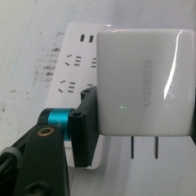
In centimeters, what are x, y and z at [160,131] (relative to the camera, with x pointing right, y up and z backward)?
(3.2, -1.8, -8.8)

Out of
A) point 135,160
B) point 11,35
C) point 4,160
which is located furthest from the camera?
point 11,35

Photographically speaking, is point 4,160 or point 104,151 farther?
point 104,151

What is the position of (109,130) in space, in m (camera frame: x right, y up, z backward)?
(0.006, -0.017, -0.092)

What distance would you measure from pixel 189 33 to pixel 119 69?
3.8cm

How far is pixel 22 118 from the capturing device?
11.23 inches

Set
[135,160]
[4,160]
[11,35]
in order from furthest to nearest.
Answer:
1. [11,35]
2. [135,160]
3. [4,160]

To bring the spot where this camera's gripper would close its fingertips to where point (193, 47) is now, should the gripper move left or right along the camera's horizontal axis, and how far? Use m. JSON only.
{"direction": "right", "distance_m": 0.018}

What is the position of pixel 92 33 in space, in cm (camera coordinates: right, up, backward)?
(-0.7, 10.1, -28.0)

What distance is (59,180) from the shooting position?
5.2cm

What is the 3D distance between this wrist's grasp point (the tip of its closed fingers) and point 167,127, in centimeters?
2.6

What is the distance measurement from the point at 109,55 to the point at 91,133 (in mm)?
38

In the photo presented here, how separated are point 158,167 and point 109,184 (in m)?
0.070

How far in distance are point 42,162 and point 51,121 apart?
3.1 cm

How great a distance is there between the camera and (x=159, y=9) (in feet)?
1.027

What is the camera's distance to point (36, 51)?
12.60 inches

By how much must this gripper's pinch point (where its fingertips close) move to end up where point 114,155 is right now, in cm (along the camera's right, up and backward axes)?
(-0.5, -7.8, -13.7)

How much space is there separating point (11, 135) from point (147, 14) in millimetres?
299

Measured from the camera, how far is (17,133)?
279 millimetres

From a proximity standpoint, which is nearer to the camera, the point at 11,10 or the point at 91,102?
the point at 91,102

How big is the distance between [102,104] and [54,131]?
0.028m

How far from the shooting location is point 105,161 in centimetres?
24.5

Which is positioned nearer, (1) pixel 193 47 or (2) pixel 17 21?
(1) pixel 193 47

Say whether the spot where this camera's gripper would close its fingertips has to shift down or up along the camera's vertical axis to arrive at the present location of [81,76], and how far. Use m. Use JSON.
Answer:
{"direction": "up", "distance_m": 0.033}

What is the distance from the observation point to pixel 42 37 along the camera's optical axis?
32.8 centimetres

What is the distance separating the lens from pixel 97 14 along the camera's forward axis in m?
0.328

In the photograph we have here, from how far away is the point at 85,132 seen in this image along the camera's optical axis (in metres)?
0.076
